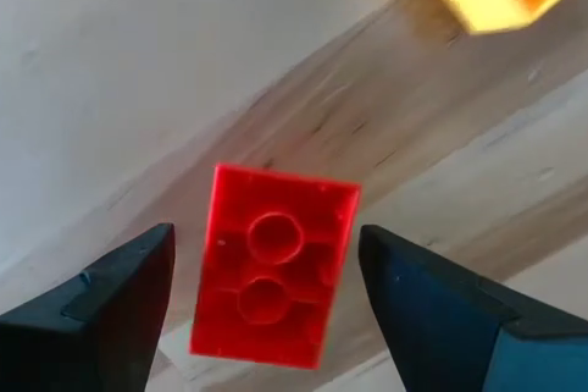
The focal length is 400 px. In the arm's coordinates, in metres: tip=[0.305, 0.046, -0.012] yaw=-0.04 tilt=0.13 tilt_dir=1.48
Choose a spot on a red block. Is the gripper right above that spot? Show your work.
Red block: pixel (279, 216)
Spot straight below the gripper: (274, 245)
Error right in the picture ≈ -0.001 m
Error up in the picture ≈ 0.014 m
Picture right, in the arm's axes = (cos(yaw), sin(yaw)) = (cos(-0.04), sin(-0.04)) = (0.999, -0.040)
Picture up, in the arm's axes = (-sin(yaw), cos(yaw)) = (0.040, 0.999)
Move = error right · picture right + error up · picture up = -0.001 · (0.999, -0.040) + 0.014 · (0.040, 0.999) = (0.000, 0.014) m
Target = tip + move = (0.305, 0.046) + (0.000, 0.014) = (0.305, 0.060) m
Length of the move = √(0.000² + 0.014²) = 0.014 m
Lined up (within 0.02 m)? 0.014 < 0.02, so yes
